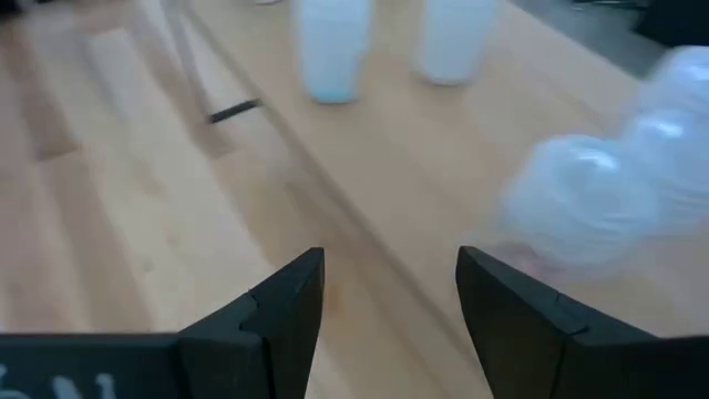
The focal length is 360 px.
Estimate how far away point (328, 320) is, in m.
0.271
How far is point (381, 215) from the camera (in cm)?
15.2
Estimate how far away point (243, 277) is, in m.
0.287
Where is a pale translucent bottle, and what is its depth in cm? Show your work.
Pixel: (459, 20)
Edge pixels: (421, 36), (483, 44)
Size in the image = sqrt((483 - 421)^2 + (44 - 36)^2) = 63 px
Physical size: about 3.4 cm
Depth = focal length * physical size / size in the image = 360 * 3.4 / 63 = 19.4 cm
